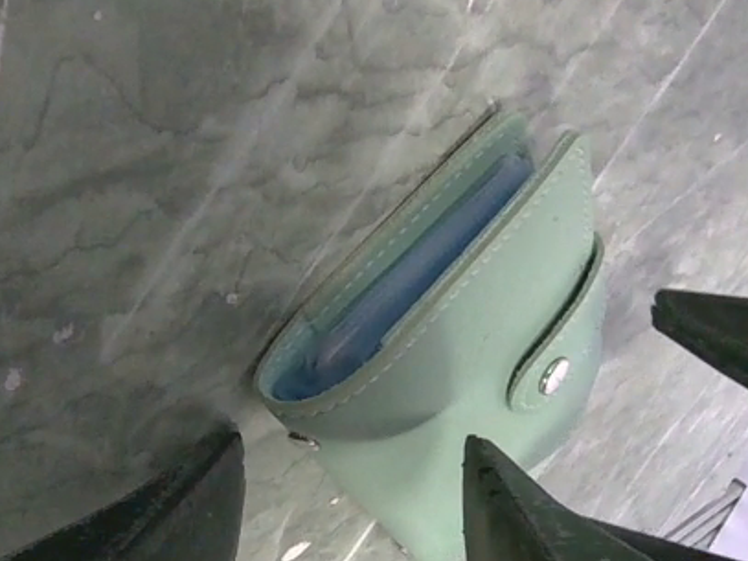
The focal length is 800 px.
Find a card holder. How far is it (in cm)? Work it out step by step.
Position in the image: (432, 350)
Opposite edges: (335, 480), (593, 210)
Apparent span = √((593 − 335)² + (480 − 210)²) = 373 px
Physical span ≈ 7.7 cm
Depth = focal length × physical span ÷ apparent span = 800 × 7.7 ÷ 373 = 16.5 cm
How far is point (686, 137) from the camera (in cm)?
22.3
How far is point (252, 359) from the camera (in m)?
0.143
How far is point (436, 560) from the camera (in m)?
0.210
